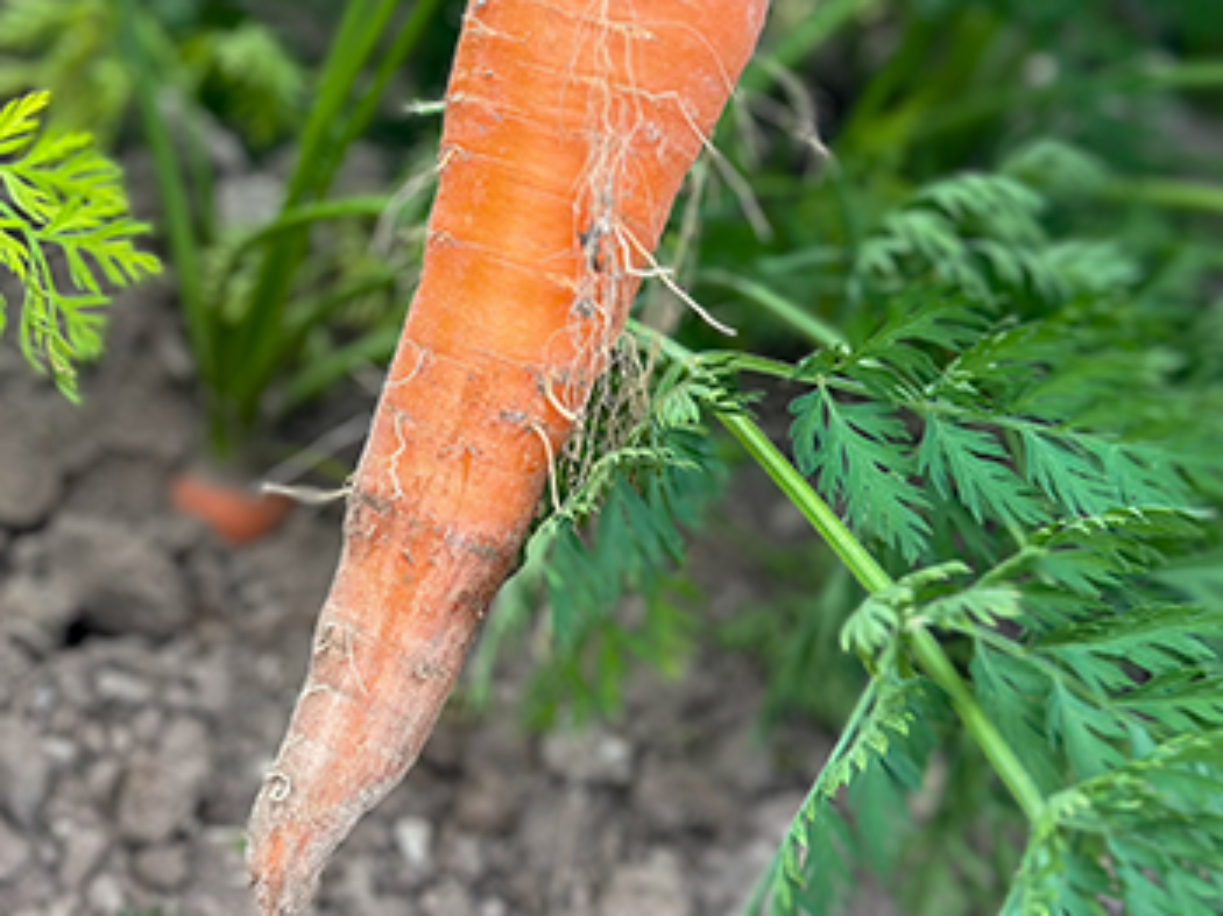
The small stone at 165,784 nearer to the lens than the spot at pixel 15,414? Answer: Yes.
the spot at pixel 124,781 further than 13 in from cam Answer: Yes.
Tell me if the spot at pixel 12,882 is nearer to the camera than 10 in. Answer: No.
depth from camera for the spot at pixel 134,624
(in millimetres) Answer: 512 mm.
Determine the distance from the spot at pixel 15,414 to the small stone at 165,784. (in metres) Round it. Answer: 0.11 m.
